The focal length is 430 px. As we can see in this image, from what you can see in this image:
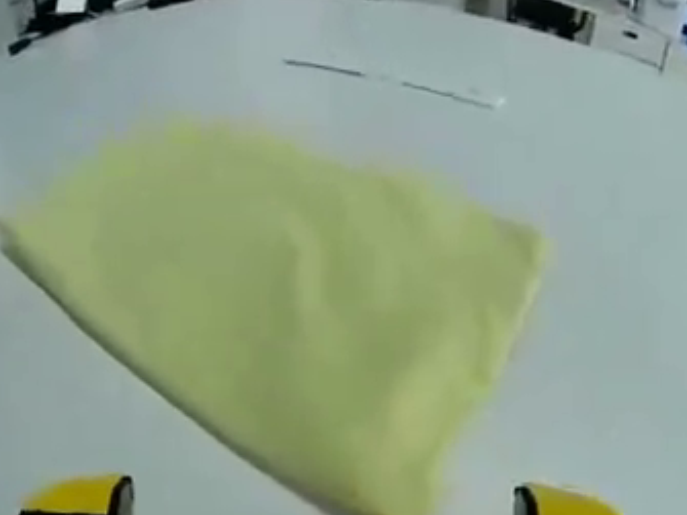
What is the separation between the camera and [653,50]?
1.60 m

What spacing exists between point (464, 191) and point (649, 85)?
2.065ft

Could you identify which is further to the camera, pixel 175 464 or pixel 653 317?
pixel 653 317

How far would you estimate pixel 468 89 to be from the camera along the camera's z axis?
1.621 ft

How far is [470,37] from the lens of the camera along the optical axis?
0.70 meters

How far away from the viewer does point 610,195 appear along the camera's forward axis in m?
0.34

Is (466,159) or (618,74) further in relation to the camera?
(618,74)

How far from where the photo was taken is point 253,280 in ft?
0.83

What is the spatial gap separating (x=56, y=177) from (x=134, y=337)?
248mm

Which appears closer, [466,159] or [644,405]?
[644,405]

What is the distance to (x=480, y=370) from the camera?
0.21 m

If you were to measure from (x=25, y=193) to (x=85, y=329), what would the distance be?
219 mm

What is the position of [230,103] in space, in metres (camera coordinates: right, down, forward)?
(-0.124, -0.174, 0.453)

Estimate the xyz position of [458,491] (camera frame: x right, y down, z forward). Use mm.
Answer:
(52, 101, 166)

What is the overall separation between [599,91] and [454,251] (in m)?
0.49

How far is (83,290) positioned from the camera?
24.7cm

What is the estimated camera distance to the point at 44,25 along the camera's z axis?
111.0cm
